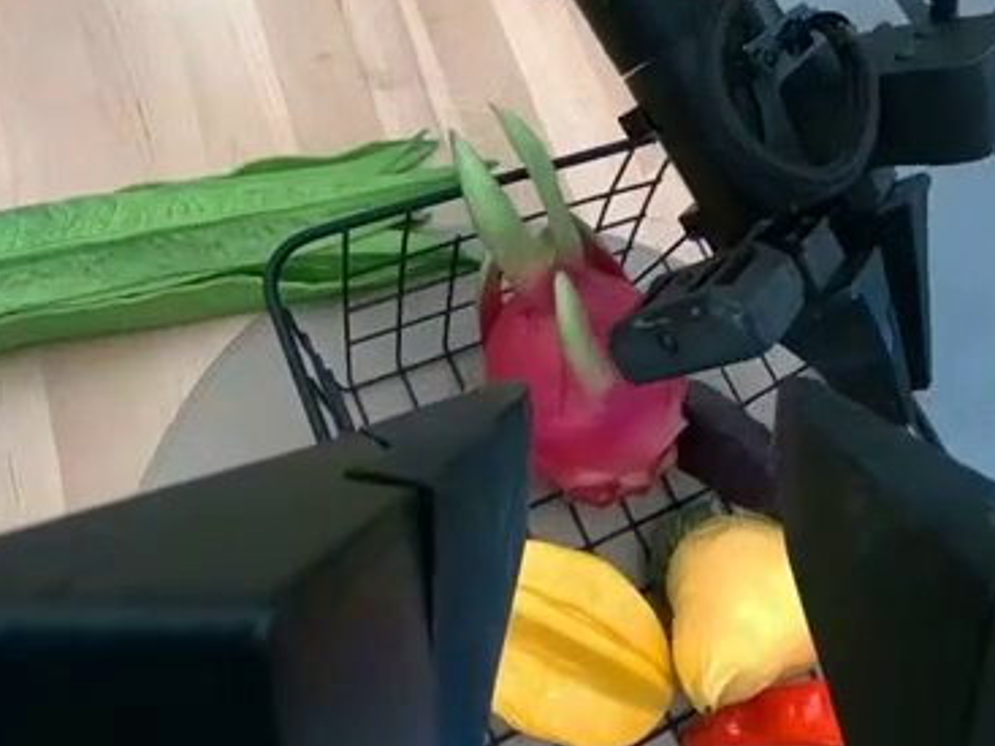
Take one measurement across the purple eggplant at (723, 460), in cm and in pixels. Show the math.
Physical span ≈ 3.9 cm
Endpoints: (705, 485), (754, 420)
Span in pixels = √((754 - 705)² + (485 - 420)²) = 81 px
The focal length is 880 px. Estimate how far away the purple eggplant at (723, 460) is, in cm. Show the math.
Depth = focal length × physical span / span in pixels = 880 × 3.9 / 81 = 42.4 cm
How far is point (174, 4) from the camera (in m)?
0.514
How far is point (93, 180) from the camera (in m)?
0.451
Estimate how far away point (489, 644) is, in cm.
8.9
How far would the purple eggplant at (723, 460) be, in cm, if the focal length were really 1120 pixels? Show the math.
Depth = focal length × physical span / span in pixels = 1120 × 3.9 / 81 = 53.9 cm
